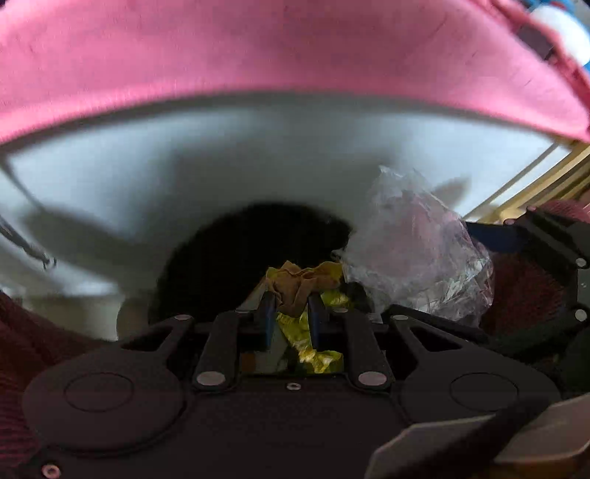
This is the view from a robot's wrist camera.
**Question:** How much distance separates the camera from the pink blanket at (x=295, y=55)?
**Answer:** 14.3 cm

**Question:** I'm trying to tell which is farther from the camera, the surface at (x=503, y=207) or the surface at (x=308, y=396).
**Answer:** The surface at (x=503, y=207)

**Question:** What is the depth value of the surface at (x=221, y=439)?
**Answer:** 4.0 cm

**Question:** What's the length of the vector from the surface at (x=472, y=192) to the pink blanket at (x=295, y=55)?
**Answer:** 49.1 cm

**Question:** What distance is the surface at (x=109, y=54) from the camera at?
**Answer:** 10.8 cm

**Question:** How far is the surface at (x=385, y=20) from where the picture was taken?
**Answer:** 12.7 cm

